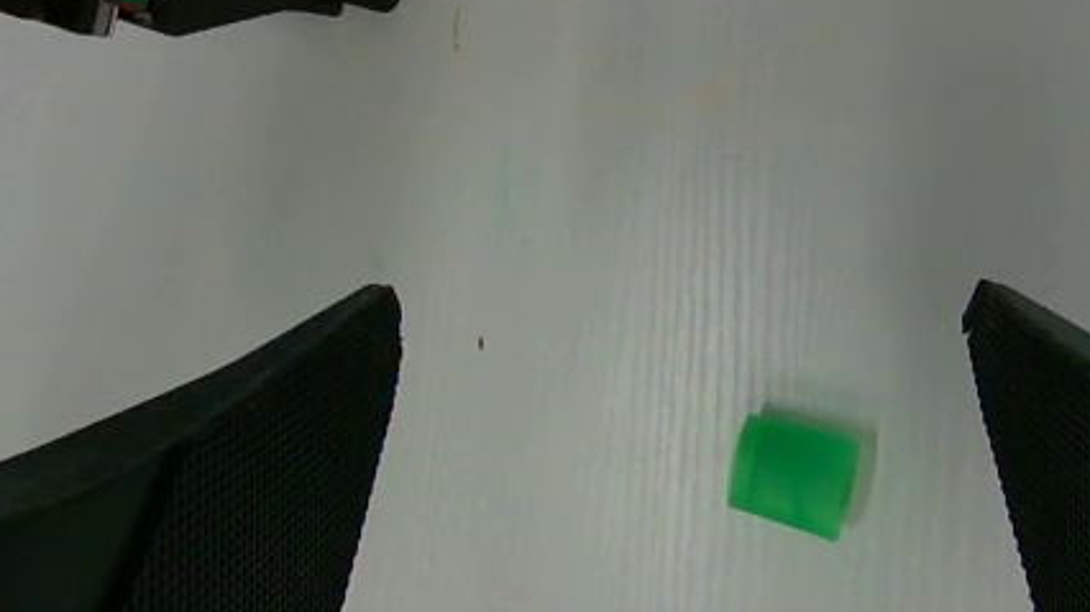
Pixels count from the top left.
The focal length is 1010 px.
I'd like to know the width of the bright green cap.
3.5 cm.

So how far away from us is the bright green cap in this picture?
26.2 cm.

